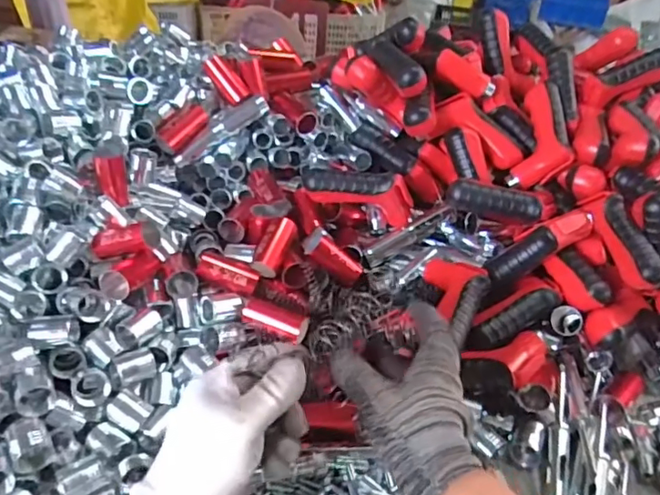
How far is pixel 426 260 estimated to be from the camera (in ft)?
2.127

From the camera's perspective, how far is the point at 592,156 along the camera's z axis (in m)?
0.670

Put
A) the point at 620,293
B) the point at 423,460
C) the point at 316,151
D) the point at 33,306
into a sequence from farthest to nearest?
the point at 316,151, the point at 620,293, the point at 33,306, the point at 423,460

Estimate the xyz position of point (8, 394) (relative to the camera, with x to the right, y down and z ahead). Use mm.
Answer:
(-263, 120, 473)

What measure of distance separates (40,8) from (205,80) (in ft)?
2.268

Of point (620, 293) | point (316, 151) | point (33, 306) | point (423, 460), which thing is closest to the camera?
point (423, 460)

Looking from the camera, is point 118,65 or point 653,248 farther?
point 118,65

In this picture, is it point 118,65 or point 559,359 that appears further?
point 118,65

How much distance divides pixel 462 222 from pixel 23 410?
49.3 cm

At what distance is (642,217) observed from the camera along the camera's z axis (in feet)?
1.932

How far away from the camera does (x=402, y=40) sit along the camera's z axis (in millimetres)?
718

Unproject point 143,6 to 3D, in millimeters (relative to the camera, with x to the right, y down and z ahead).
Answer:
(-546, -706, 1677)

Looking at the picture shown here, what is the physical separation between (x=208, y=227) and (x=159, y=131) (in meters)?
0.134

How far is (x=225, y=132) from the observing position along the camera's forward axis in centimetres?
69.2

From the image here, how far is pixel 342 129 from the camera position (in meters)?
0.755

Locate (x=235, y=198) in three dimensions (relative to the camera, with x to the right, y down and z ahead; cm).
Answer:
(-11.5, -5.9, 69.3)

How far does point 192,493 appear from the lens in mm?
338

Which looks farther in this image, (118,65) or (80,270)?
(118,65)

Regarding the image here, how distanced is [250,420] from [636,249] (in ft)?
1.452

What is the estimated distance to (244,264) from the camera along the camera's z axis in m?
0.597

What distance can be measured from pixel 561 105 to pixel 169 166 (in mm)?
493

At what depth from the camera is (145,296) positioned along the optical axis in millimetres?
576

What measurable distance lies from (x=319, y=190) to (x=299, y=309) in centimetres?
15.3
